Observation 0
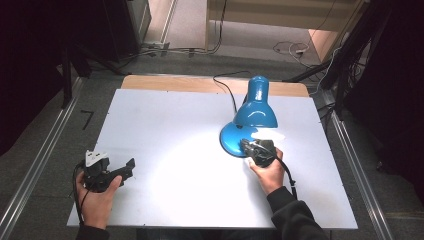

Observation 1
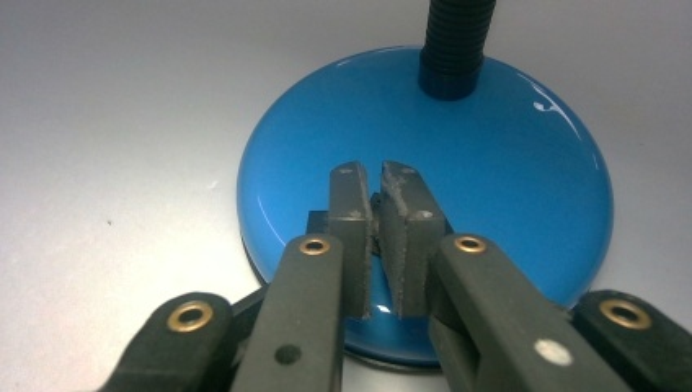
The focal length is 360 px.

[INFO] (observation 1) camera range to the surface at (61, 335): 12.5 cm
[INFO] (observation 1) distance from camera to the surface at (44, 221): 15.2 cm
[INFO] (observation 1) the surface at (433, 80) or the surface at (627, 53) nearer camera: The surface at (433, 80)
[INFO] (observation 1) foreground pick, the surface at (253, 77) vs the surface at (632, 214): The surface at (632, 214)
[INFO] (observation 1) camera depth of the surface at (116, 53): 21.7 cm
